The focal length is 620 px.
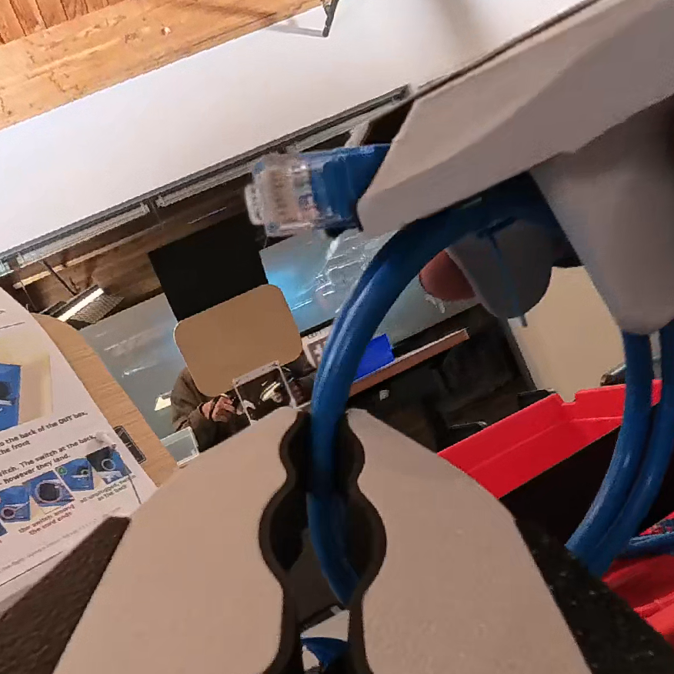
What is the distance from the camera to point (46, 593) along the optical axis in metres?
0.075

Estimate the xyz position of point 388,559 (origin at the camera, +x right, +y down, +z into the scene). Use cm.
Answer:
(0.7, 3.2, 8.3)

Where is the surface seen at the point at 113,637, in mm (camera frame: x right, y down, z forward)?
(-27, 37, 69)

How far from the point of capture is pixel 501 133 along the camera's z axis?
4.17 inches

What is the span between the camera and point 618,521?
14.1 centimetres

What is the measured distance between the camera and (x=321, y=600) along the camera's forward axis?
22.55 inches

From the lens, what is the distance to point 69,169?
400.0cm

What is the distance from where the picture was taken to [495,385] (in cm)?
452.4

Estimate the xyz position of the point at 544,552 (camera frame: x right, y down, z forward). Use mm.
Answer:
(30, 32, 85)

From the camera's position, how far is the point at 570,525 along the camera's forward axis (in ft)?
1.303

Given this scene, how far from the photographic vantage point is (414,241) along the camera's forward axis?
4.74 inches

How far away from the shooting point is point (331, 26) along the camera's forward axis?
445.0 cm
